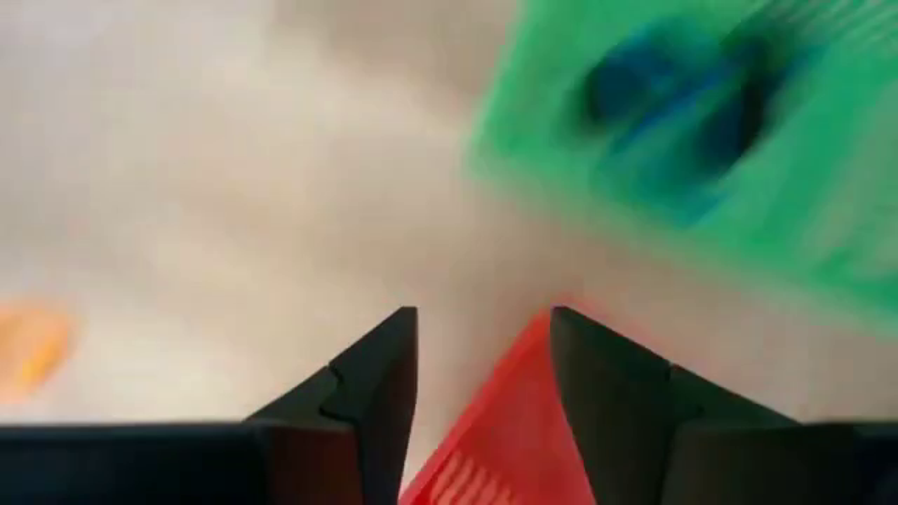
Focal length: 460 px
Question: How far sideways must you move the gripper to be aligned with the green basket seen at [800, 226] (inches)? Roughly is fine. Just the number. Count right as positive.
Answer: +5

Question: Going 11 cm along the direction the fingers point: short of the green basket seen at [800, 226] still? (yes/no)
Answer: No

